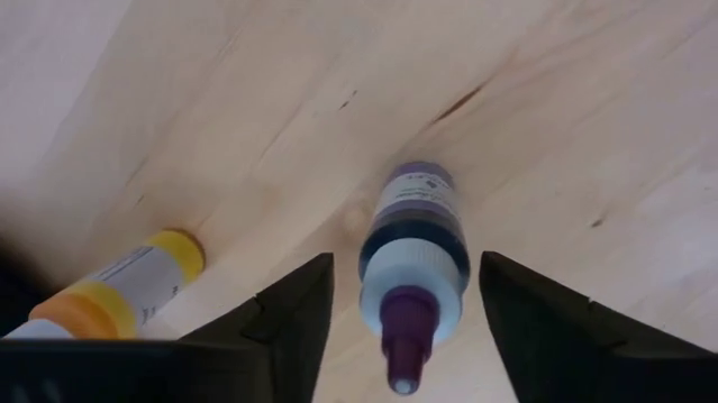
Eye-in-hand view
Tell me how far into the scene the purple-capped food coloring bottle located at (x=410, y=239) sits, measured from the camera. (in cm) Answer in a sentence.
Answer:
Seen from the camera, the purple-capped food coloring bottle located at (x=410, y=239) lies at a depth of 10.1 cm.
Given the yellow-capped bottle located at (x=118, y=284) and pixel (x=93, y=150), return the one farther from the camera. Answer in a sentence.
Answer:
Given the yellow-capped bottle located at (x=118, y=284) and pixel (x=93, y=150), the farther one from the lens is pixel (x=93, y=150).
the depth at pixel (x=510, y=30)? (in cm) Tell me briefly.
Answer:
Pixel (x=510, y=30) has a depth from the camera of 15.1 cm.
Would pixel (x=601, y=142) be more than 40 cm from the camera in this shot?
Answer:
no
Now determine: pixel (x=215, y=264) or pixel (x=102, y=299), which is farther from the camera? Answer in a sentence.
Answer:
Out of pixel (x=215, y=264) and pixel (x=102, y=299), the one further from the camera is pixel (x=215, y=264).
